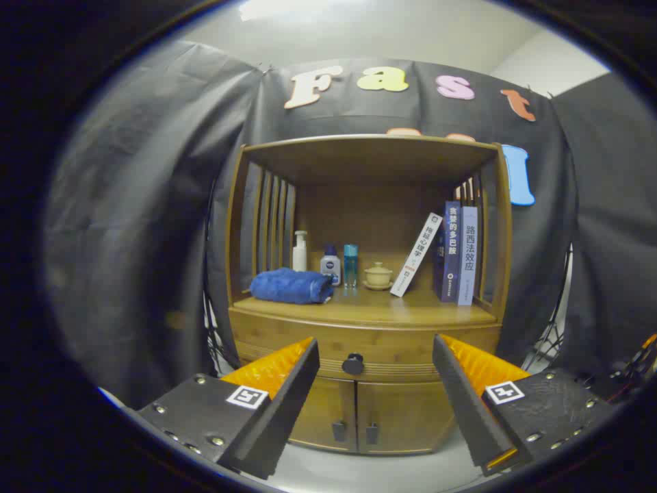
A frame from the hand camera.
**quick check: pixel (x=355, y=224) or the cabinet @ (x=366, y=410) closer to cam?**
cabinet @ (x=366, y=410)

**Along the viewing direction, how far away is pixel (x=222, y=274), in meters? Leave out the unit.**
0.795

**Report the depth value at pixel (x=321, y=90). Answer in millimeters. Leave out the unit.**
789

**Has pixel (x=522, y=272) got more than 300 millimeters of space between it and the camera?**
Yes.

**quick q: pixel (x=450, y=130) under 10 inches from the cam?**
No.

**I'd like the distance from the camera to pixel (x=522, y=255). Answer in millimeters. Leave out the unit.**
610

